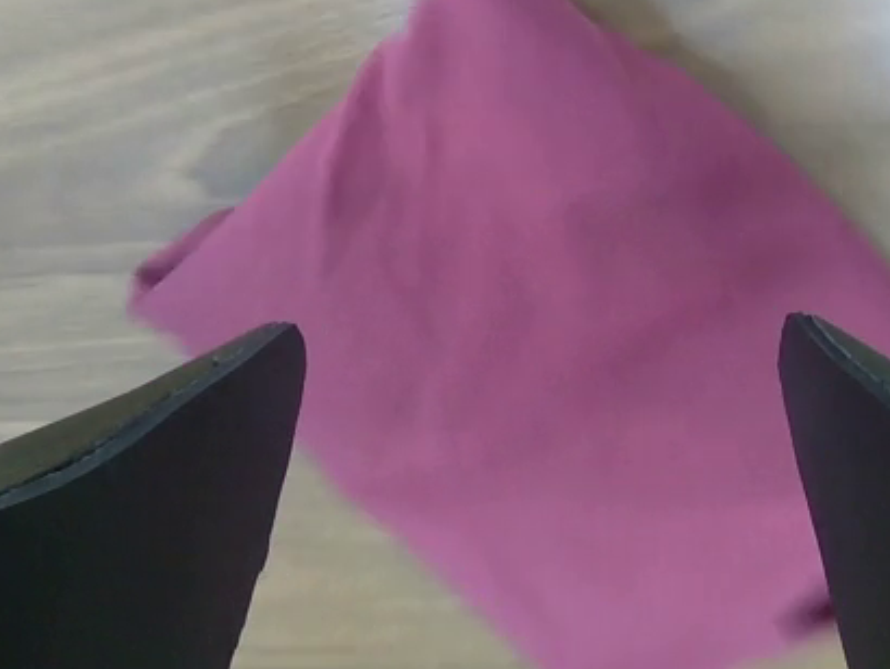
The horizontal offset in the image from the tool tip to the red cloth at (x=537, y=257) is 0.3 centimetres to the left.
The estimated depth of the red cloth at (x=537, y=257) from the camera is 24.1 centimetres.
